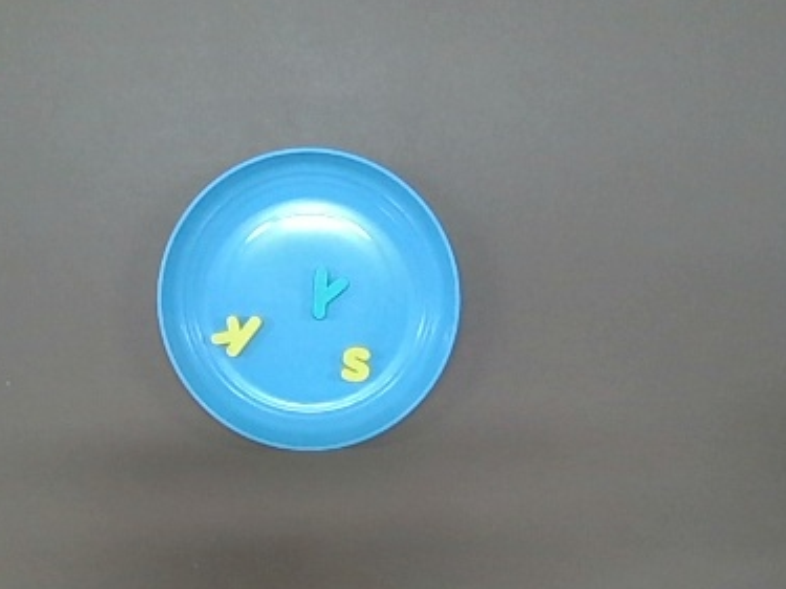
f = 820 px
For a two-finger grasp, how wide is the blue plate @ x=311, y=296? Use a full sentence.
In reality, the blue plate @ x=311, y=296 is 197 millimetres wide.
